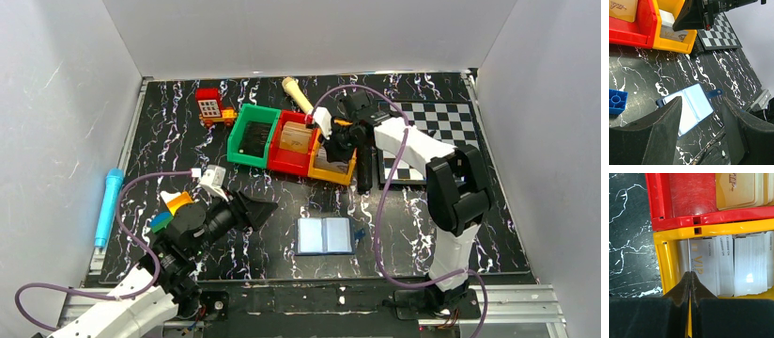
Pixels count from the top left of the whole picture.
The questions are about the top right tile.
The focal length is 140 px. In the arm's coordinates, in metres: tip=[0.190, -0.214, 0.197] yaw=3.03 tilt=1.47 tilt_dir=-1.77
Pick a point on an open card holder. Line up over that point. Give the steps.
Open card holder: at (690, 111)
Where the gripper would land: (641, 129)
Error right in the picture ≈ 0.106 m
Error up in the picture ≈ 0.060 m
Picture right, in the arm's axes = (cos(yaw), sin(yaw)) = (cos(3.03), sin(3.03)) = (-0.994, 0.111)
Picture up, in the arm's axes = (-sin(yaw), cos(yaw)) = (-0.111, -0.994)
Move = error right × picture right + error up × picture up = 0.106 × (-0.994, 0.111) + 0.060 × (-0.111, -0.994) = (-0.112, -0.048) m
Goal = tip + move = (0.190, -0.214) + (-0.112, -0.048) = (0.078, -0.262) m
Length of the move = √((-0.112)² + (-0.048)²) = 0.122 m
Lined up to begin with (within 0.02 m)? 0.122 ≥ 0.02, so no
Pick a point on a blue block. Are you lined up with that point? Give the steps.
Blue block: at (613, 100)
Where the gripper would land: (641, 129)
Error right in the picture ≈ -0.067 m
Error up in the picture ≈ 0.031 m
Picture right, in the arm's axes = (cos(yaw), sin(yaw)) = (cos(3.03), sin(3.03)) = (-0.994, 0.111)
Picture up, in the arm's axes = (-sin(yaw), cos(yaw)) = (-0.111, -0.994)
Move = error right × picture right + error up × picture up = -0.067 × (-0.994, 0.111) + 0.031 × (-0.111, -0.994) = (0.063, -0.038) m
Goal = tip + move = (0.190, -0.214) + (0.063, -0.038) = (0.253, -0.252) m
Length of the move = √(0.063² + (-0.038)²) = 0.074 m
Lined up (within 0.02 m)? 0.074 ≥ 0.02, so no
